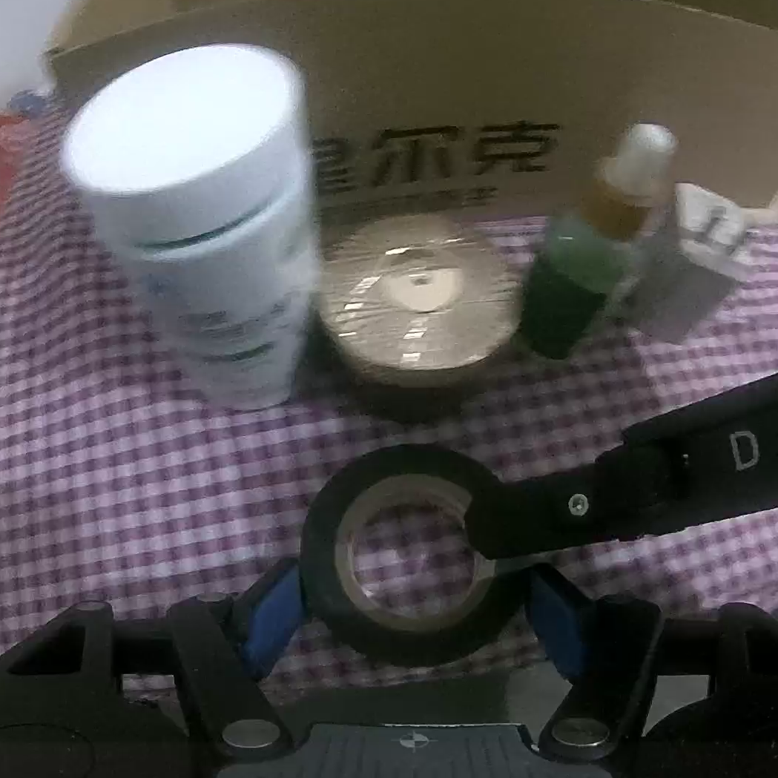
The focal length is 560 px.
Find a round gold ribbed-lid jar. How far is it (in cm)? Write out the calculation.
Pixel: (419, 302)
Endpoints: (317, 301), (519, 301)
Size in the image = 519 - 317 = 202 px
Actual size ≈ 5.6 cm
Distance from the camera = focal length · actual size / size in the image = 560 · 5.6 / 202 = 15.5 cm
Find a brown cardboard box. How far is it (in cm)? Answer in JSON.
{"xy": [489, 80], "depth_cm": 13.8}
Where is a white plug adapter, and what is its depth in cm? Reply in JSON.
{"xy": [697, 251], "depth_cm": 15.8}
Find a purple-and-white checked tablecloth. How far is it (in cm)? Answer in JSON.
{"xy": [119, 473], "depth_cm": 16.5}
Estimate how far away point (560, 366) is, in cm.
19.0
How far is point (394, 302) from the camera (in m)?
0.15
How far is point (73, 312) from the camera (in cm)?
18.2
